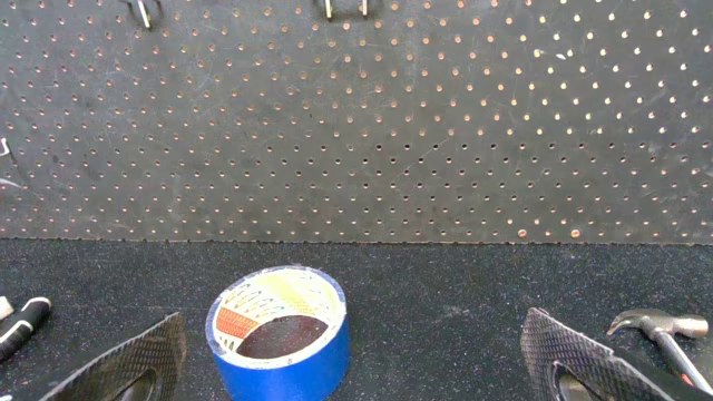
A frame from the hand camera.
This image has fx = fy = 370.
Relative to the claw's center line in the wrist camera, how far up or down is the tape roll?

Down: 0.150 m.

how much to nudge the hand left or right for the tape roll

Left: 0.066 m.

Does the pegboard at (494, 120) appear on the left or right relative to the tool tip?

Right.

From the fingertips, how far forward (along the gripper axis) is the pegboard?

0.238 m.

